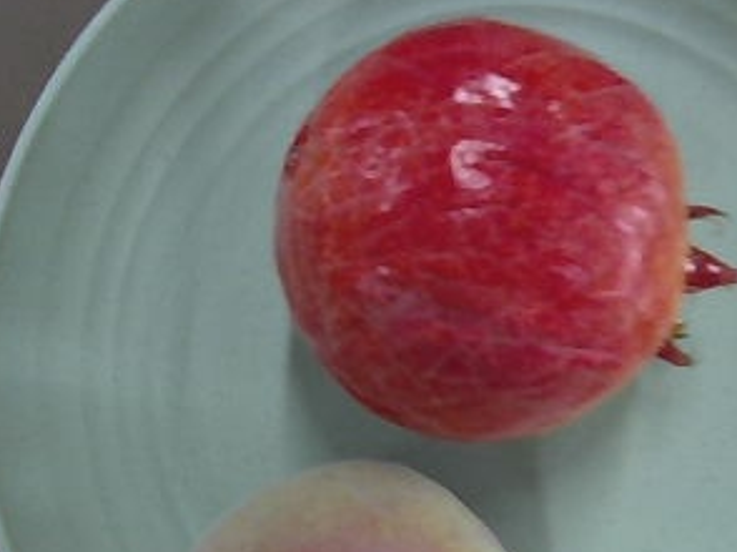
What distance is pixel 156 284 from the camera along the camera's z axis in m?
0.268

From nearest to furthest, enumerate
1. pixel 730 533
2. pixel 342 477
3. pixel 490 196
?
pixel 490 196 < pixel 342 477 < pixel 730 533

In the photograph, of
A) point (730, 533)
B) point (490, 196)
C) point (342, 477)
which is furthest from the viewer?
point (730, 533)

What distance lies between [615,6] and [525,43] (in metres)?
0.069

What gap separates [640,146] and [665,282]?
2.4 centimetres

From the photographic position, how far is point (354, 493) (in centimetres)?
21.1

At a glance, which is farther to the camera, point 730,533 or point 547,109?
point 730,533

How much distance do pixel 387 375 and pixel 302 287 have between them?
0.072 ft

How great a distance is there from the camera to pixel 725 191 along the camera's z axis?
258 mm

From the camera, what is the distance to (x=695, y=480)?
25.5 cm

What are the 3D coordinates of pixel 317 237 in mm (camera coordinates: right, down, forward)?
(-9, -6, 199)

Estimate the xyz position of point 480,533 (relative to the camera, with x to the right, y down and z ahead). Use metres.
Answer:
(0.021, 0.049, 0.218)

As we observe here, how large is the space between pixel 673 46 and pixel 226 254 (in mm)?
111

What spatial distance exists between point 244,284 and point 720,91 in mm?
116

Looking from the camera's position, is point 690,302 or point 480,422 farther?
point 690,302

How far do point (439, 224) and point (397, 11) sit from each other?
91mm

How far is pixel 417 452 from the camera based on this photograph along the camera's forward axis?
263 mm

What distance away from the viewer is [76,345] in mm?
262

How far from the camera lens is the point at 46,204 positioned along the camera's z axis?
0.258m

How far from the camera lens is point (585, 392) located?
0.201 meters

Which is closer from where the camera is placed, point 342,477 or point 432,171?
point 432,171

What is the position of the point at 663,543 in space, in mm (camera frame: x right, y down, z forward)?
(67, 60, 254)

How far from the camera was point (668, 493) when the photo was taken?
0.255 metres
